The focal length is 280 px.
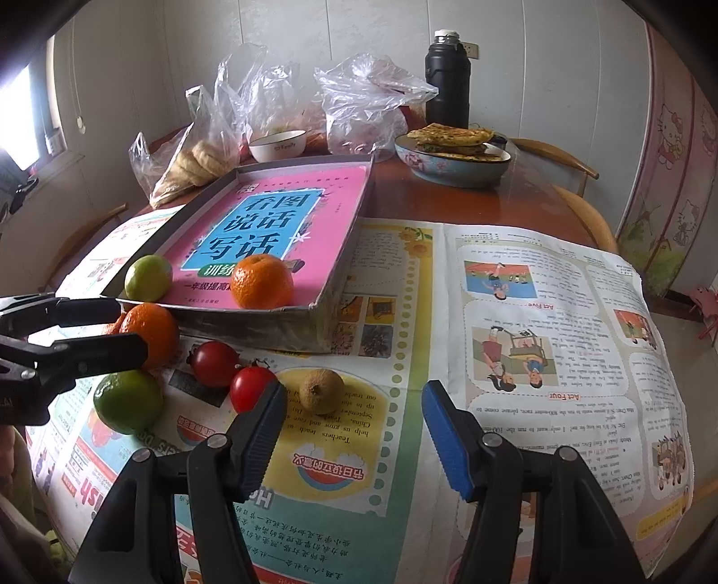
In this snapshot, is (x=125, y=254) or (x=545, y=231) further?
(x=125, y=254)

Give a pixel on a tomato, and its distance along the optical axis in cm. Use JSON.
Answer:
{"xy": [251, 387], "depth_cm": 12.7}

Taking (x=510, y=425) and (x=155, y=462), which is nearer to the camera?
(x=155, y=462)

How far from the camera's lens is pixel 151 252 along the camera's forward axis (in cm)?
23.7

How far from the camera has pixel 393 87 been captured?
0.354 meters

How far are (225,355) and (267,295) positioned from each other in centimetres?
4.3

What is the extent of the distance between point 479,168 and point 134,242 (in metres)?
0.525

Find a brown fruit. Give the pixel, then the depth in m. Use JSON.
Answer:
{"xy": [321, 390], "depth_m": 0.130}

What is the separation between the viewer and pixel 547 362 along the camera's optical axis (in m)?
0.149

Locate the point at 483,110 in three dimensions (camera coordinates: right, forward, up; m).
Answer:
(0.523, 0.809, 0.833)

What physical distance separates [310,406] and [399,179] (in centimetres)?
34.6

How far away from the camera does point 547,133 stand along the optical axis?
2.543 ft

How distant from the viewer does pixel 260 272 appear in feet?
0.514

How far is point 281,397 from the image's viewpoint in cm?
11.2

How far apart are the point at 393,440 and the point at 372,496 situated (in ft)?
0.103

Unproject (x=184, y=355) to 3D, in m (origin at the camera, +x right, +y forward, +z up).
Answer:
(-0.125, 0.173, -0.030)

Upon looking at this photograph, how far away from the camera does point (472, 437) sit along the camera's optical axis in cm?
7.5

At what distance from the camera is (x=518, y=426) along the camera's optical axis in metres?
0.124

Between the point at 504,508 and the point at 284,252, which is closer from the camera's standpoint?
the point at 504,508
